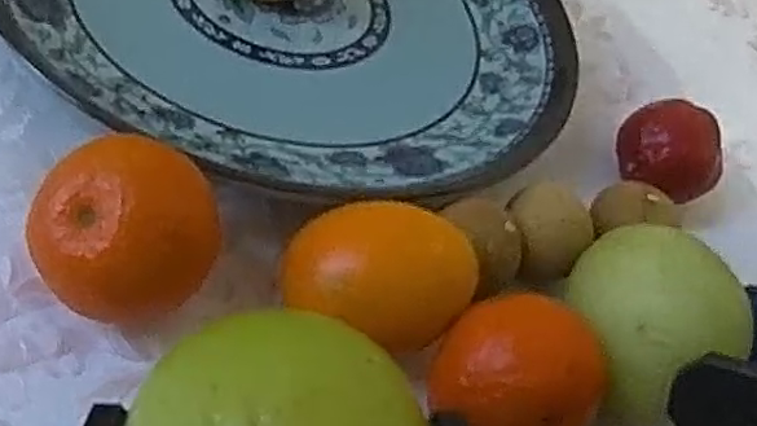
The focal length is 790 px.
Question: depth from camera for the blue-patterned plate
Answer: 217 millimeters

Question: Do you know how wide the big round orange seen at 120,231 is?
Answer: 35 millimeters

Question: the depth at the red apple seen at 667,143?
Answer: 200 millimeters

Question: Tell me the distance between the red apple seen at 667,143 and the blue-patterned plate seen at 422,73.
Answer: 72 millimeters

